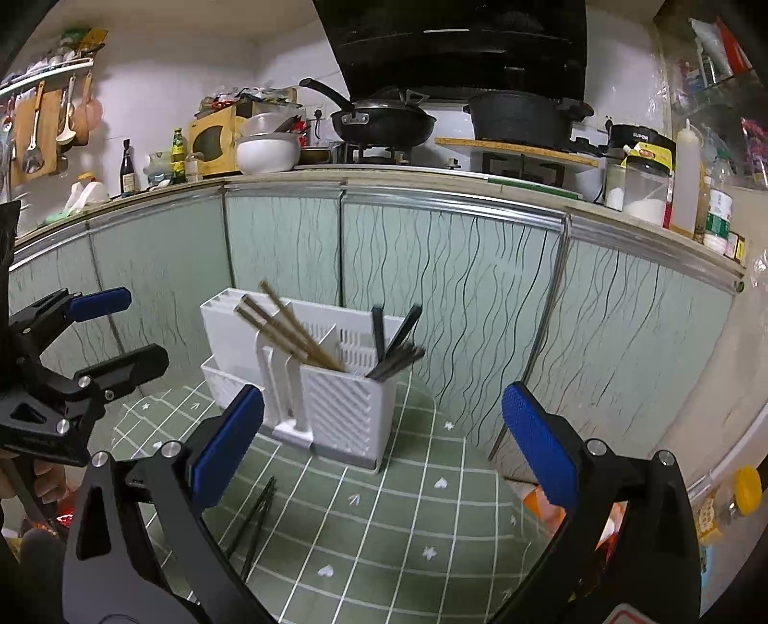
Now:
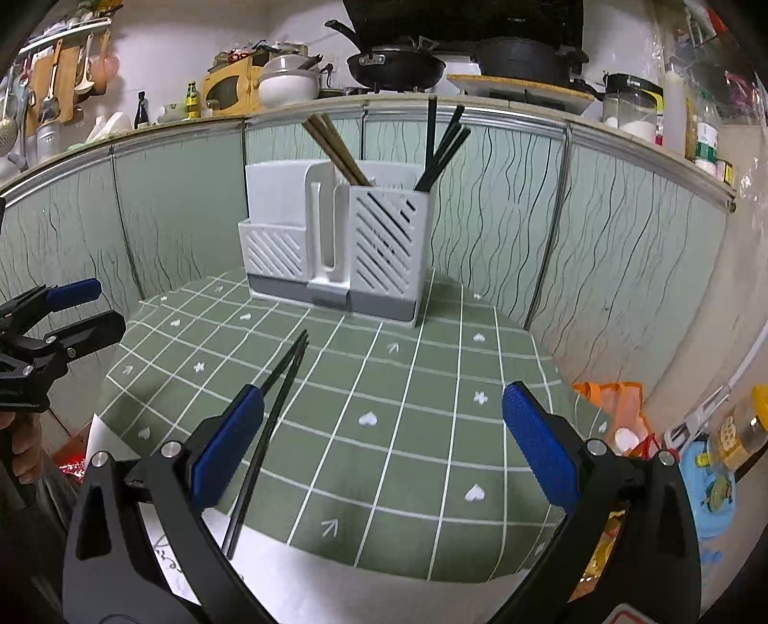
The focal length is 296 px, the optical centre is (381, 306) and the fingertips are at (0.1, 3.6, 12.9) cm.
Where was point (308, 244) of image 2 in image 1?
[269, 399]
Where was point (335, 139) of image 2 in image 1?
[276, 323]
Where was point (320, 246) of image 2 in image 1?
[280, 401]
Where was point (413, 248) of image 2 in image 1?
[370, 422]
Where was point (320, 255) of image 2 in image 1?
[282, 409]
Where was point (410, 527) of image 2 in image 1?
out of view
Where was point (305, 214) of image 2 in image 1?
[262, 376]
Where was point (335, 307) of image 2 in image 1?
[301, 448]
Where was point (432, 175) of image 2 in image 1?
[386, 372]
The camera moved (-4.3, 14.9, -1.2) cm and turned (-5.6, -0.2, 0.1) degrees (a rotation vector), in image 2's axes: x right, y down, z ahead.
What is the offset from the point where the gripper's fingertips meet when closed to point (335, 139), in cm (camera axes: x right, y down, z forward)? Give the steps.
Same point in image 1: (276, 323)
Lens distortion: too large to triangulate
Estimated depth ≈ 24.9 cm
Right of the camera ≈ -4.4 cm
Down from the camera ≈ -16.1 cm
From the fingertips = (right, down, depth) − fingertips = (-4.4, -16.1, 24.9) − (0.1, 3.6, 12.9) = (-4.5, -19.7, 12.0) cm
If I closed now, would that point be between the fingertips? no
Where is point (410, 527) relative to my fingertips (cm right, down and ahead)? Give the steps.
Same point in image 1: out of view, so can't triangulate
Estimated depth ≈ 16.2 cm
Right of the camera ≈ 2.0 cm
Down from the camera ≈ 15.3 cm
From the fingertips = (right, down, depth) − fingertips = (2.0, 15.3, 16.2) − (0.1, 3.6, 12.9) = (1.9, 11.7, 3.3) cm
If I closed now, would that point be between the fingertips? no
